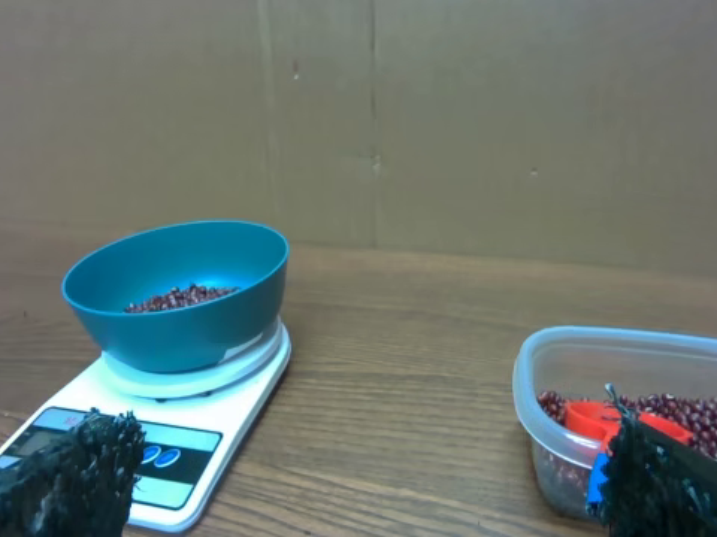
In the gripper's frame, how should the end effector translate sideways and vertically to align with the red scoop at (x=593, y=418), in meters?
Right by 0.123 m; down by 0.124 m.
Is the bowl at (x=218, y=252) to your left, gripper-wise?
Yes.
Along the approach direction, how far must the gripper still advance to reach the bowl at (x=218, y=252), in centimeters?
34.7 cm.
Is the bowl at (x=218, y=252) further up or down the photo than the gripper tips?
Up.
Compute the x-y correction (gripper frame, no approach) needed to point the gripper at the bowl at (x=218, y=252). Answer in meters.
Left by 0.152 m; down by 0.106 m.
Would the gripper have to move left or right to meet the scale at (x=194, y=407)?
Left.
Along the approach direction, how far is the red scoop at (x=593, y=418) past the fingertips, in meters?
0.146 m.
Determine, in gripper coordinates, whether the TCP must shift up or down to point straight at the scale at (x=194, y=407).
Down.
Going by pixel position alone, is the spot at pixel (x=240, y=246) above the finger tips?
Yes.
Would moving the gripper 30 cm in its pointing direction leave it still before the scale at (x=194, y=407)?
No.
